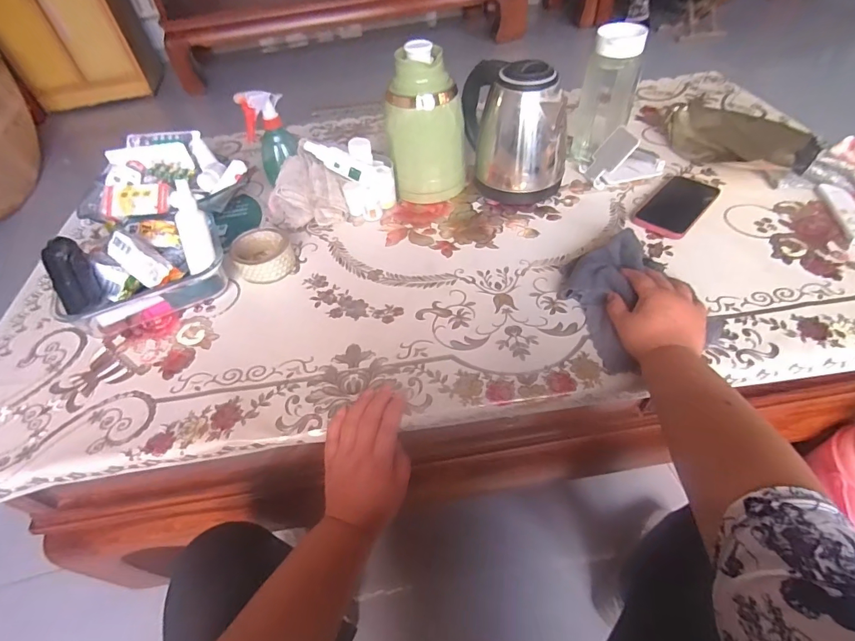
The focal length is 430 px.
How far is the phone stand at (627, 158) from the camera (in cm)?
74.5
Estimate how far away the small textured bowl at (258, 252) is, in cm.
66.4
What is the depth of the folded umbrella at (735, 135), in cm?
74.4
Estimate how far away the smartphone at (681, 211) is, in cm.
69.6
